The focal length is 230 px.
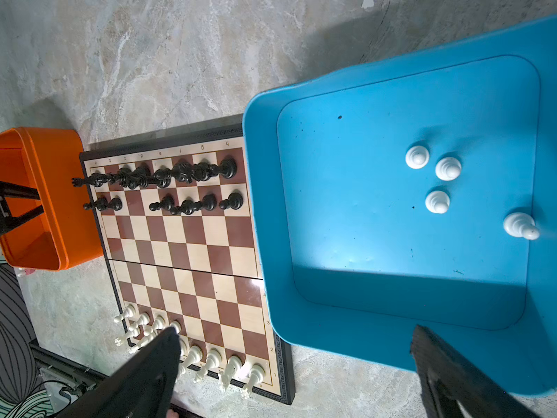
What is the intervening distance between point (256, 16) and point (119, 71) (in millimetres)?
195

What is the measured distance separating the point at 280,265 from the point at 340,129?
123 millimetres

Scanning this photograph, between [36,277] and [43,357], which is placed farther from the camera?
[43,357]

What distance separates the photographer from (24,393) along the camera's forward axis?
0.643m

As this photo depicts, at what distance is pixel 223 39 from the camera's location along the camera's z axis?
22.5 cm

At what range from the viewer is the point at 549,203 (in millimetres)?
128

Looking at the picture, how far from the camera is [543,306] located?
0.137 m

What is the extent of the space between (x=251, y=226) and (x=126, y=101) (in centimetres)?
22.2

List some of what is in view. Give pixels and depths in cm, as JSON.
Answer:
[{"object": "blue tray", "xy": [312, 325], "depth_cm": 20.7}]

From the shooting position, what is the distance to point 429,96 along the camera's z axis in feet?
0.523

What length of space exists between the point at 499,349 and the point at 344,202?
0.473ft

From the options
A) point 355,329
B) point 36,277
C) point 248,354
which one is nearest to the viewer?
point 355,329

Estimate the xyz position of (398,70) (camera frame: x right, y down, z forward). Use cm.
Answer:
(7.9, -8.4, 14.7)

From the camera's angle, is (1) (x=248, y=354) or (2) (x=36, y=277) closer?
(1) (x=248, y=354)

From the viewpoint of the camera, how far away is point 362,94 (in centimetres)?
17.8

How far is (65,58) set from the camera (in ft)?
1.105

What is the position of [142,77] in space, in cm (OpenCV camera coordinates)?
(-15.6, -14.2, 28.1)

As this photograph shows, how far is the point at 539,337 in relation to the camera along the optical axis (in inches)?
5.49
